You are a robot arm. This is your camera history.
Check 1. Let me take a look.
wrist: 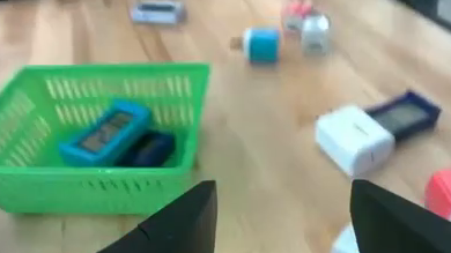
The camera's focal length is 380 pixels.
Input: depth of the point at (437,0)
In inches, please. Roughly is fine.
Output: 49
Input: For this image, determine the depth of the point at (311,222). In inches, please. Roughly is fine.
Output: 9
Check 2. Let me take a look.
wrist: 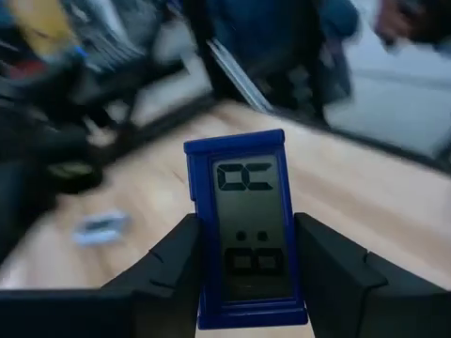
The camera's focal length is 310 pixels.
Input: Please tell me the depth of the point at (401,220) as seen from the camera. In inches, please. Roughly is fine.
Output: 10
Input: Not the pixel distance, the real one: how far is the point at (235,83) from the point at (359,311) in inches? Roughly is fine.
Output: 20
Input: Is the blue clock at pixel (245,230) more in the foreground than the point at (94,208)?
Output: yes
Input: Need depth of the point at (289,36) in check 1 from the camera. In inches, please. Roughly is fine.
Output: 17
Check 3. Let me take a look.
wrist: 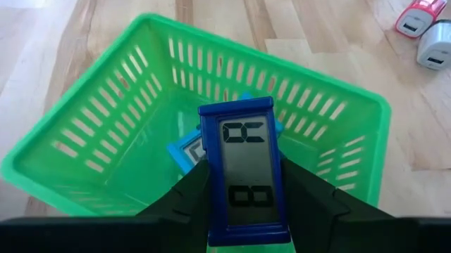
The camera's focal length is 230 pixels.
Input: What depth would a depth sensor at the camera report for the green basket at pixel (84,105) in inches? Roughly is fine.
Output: 5
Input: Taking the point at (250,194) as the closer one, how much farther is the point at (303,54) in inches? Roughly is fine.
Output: 5
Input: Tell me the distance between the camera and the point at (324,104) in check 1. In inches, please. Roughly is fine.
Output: 13
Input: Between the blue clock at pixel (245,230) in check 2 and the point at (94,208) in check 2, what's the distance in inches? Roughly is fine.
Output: 15
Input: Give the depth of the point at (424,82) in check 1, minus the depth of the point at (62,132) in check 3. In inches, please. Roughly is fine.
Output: 9
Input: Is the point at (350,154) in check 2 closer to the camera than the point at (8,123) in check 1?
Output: no
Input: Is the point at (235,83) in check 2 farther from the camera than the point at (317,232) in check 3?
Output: yes
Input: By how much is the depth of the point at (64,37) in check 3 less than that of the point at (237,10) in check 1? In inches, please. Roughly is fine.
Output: 11
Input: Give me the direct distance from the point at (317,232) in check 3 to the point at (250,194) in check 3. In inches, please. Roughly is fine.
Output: 1
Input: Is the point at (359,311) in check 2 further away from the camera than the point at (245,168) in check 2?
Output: no
